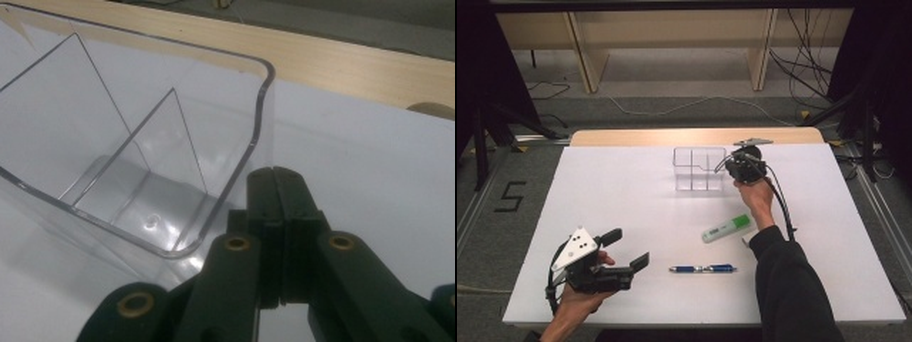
> In three-dimensional space, how far apart are point 213,268 and point 439,32 (centimetres)?
170.5 centimetres
> What's the distance from my viewpoint to point 347,46 (centimetres)?
29.2 centimetres
> how far away is point 388,265 from the camera in this shot
Report lengths in centimetres.
15.1 centimetres
> Determine whether point 439,32 or point 50,291 is closer to the camera.
point 50,291
> distance point 50,291 and point 353,322
Report lengths in centimetres.
16.4 centimetres
